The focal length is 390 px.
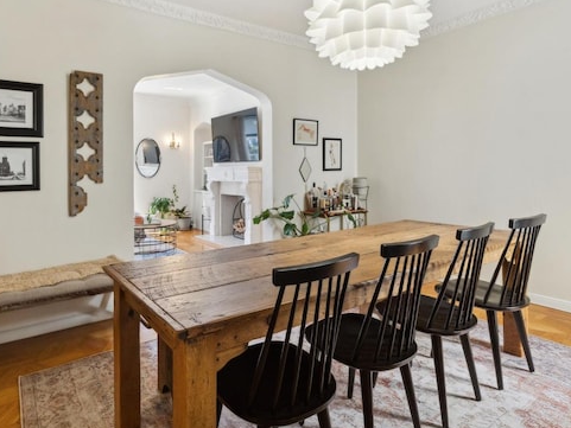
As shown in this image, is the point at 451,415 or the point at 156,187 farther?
the point at 156,187

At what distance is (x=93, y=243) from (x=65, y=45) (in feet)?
5.22

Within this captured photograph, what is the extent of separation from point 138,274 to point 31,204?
1.67 m

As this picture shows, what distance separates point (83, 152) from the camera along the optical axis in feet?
9.76

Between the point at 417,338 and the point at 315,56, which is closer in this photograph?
the point at 417,338

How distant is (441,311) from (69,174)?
9.14 ft

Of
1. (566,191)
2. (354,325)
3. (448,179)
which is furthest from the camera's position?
(448,179)

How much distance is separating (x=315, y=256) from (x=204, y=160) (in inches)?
258

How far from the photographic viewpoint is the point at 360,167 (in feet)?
17.2

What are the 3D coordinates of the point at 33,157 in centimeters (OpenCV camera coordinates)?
(-190, -43, 274)

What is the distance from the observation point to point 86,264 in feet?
9.70

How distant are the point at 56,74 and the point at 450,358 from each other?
3506mm

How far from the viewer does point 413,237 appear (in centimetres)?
267

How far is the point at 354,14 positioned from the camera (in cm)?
200

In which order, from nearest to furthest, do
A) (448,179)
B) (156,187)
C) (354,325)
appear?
(354,325), (448,179), (156,187)

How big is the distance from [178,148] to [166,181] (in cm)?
77

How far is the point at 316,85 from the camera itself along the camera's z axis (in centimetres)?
465

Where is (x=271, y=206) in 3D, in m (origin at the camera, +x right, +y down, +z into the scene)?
(-0.18, -0.08, 4.42)

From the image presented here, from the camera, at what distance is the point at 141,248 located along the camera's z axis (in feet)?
20.0

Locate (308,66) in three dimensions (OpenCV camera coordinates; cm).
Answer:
(25, -173, 454)

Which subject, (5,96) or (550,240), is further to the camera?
(550,240)

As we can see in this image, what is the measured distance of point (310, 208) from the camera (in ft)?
15.5

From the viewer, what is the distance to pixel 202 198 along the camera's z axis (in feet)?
26.7
